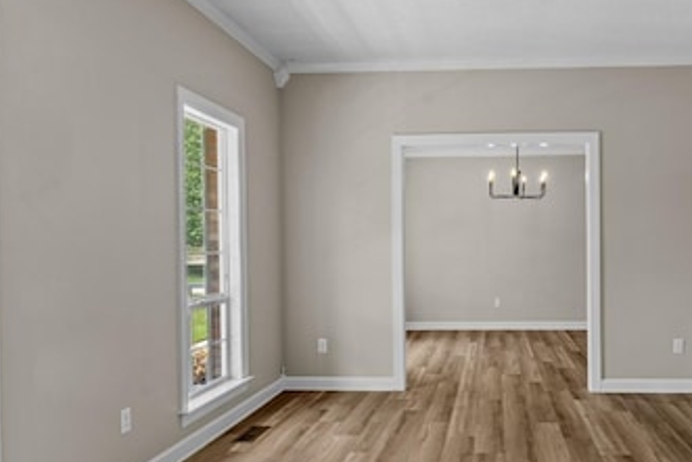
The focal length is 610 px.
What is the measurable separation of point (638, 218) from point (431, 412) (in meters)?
2.31

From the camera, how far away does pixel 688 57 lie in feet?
15.1

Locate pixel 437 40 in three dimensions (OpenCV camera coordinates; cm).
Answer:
(72, -143, 462)

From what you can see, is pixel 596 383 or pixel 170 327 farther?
pixel 596 383

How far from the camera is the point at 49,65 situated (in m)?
2.78

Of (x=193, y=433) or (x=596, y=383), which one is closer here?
(x=193, y=433)

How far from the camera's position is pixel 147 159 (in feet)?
11.4

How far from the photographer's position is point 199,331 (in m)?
4.39

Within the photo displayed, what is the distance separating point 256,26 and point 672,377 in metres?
4.21

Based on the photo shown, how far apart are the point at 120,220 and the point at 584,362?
491 cm

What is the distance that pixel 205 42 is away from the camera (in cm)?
416

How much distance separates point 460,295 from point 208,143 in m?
5.45

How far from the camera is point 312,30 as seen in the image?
456cm

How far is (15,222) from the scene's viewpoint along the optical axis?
101 inches

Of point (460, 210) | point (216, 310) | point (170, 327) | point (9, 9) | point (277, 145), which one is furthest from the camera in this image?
point (460, 210)

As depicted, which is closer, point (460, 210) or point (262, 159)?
point (262, 159)

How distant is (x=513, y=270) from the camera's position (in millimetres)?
8836

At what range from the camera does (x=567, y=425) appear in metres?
3.97

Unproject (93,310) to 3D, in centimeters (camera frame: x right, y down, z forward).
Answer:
(-110, 37, 300)

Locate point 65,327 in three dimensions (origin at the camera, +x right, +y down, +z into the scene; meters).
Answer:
(-1.14, 0.41, 2.82)

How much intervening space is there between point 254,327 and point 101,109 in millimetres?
2204

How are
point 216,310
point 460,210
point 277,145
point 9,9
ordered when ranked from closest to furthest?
point 9,9 → point 216,310 → point 277,145 → point 460,210

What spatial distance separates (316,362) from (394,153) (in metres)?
1.91
